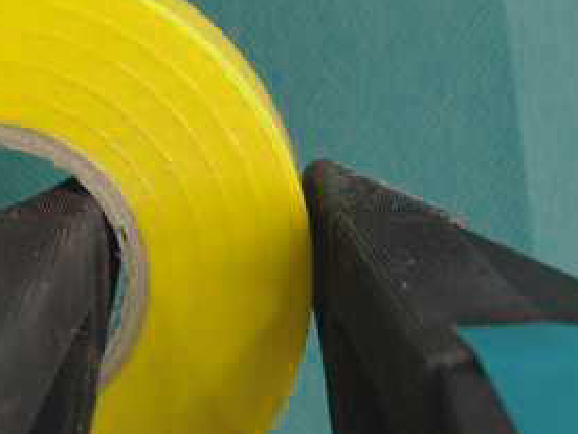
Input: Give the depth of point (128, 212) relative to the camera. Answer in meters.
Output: About 0.14 meters from the camera.
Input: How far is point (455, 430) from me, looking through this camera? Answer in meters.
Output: Close to 0.09 meters.
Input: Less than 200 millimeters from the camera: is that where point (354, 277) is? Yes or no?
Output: yes
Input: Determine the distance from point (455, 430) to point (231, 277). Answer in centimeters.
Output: About 5 centimeters apart.
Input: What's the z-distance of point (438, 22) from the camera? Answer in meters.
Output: Somewhere near 0.21 meters.
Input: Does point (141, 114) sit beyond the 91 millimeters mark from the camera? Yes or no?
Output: yes
